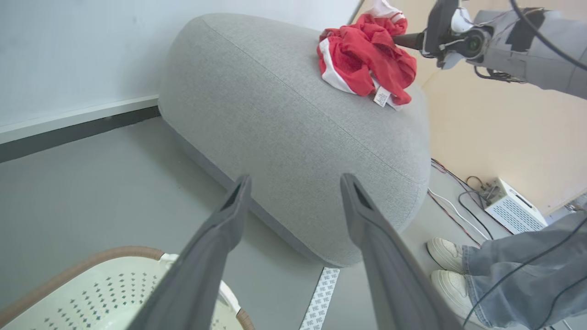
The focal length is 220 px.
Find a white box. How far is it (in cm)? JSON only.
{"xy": [513, 210], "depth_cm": 114.1}
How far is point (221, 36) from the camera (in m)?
0.381
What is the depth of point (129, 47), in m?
0.430
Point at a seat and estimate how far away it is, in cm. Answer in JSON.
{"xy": [285, 115], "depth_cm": 36.4}
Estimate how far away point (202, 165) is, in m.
0.502
